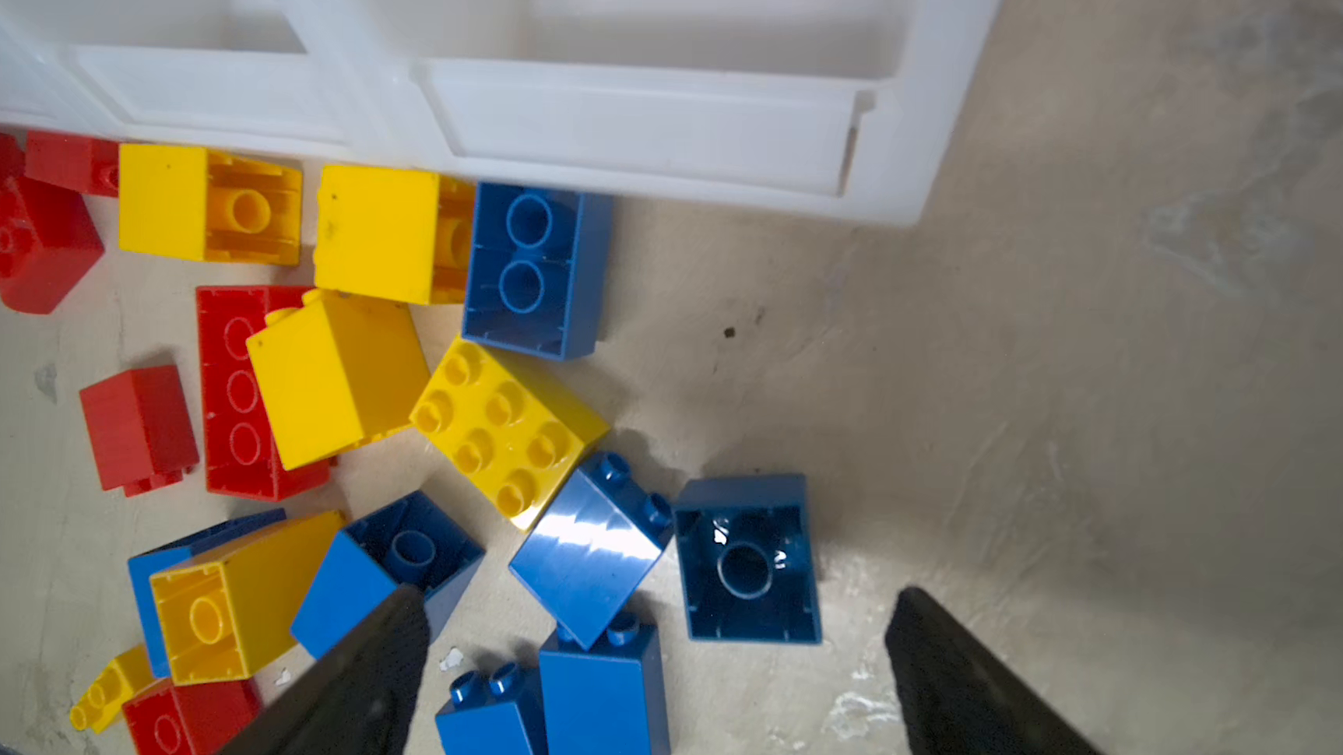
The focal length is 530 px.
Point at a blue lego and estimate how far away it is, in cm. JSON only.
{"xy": [535, 295], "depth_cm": 14.7}
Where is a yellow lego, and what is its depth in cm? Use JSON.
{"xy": [202, 204], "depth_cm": 16.0}
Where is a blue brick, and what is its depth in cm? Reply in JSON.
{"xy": [405, 544], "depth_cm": 16.7}
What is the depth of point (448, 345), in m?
0.176
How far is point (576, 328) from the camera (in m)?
0.140
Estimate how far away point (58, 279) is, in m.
0.220
